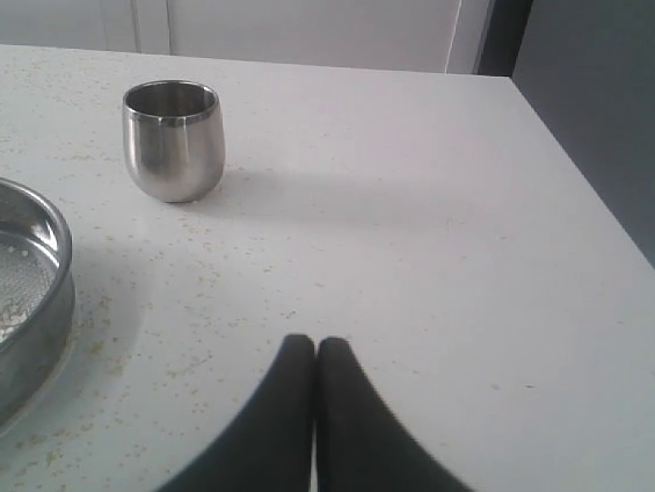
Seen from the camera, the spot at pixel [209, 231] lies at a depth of 42.2 cm.
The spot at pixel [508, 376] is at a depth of 33.3 cm.
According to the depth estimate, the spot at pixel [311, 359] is 10.3 cm from the camera.
